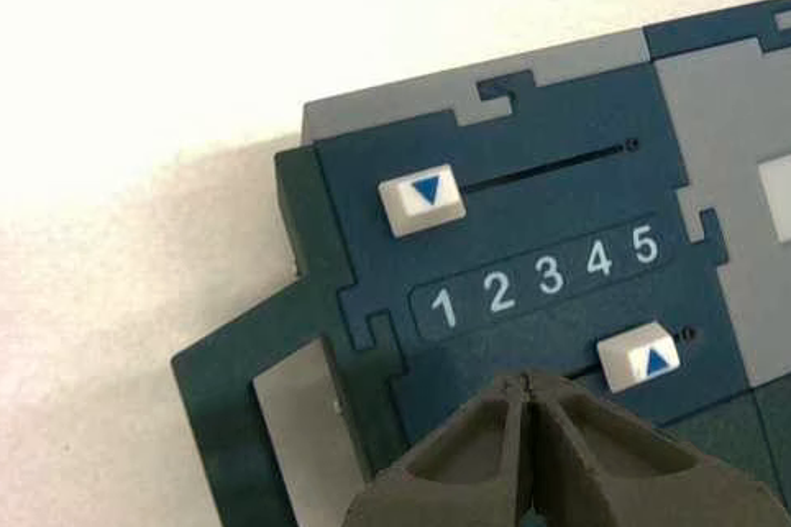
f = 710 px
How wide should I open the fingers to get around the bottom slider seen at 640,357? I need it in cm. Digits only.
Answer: 1.4
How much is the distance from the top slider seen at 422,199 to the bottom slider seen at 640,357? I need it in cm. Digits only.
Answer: 6.9
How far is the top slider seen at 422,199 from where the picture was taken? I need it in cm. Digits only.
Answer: 17.0
